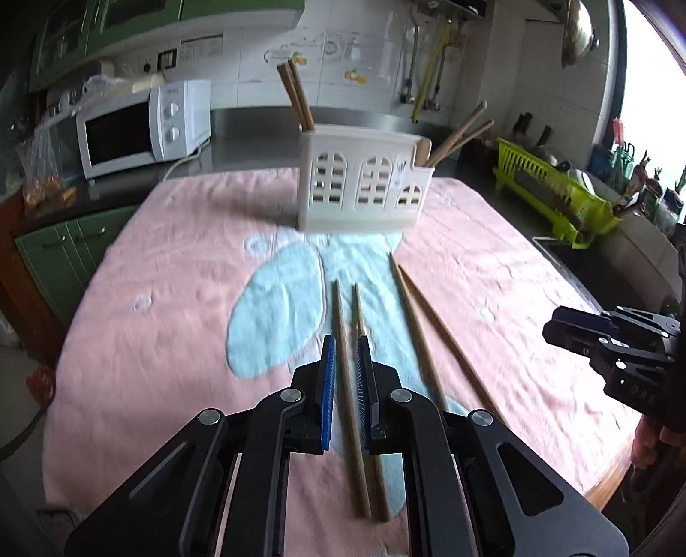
From this vantage point, how far off is pixel <489, 364>?
1) 14.0 centimetres
2) 23.8 centimetres
2
Compute the norm of the vector from pixel <321, 260> to pixel <420, 310>.
1) 6.9 centimetres
2) 13.4 centimetres
2
Could you estimate how far pixel <189, 208> is from the camera?
1) 91.1 centimetres
2) 38.7 centimetres
3) 59.4 centimetres
2
Determine whether pixel <377, 243> is positioned farther from the camera than pixel <182, 161>.
1) Yes
2) No
2
How far does pixel <321, 260> lie from the point of view of this shot?
1) 9.2 centimetres
2) 32.7 centimetres
3) 17.4 centimetres
2
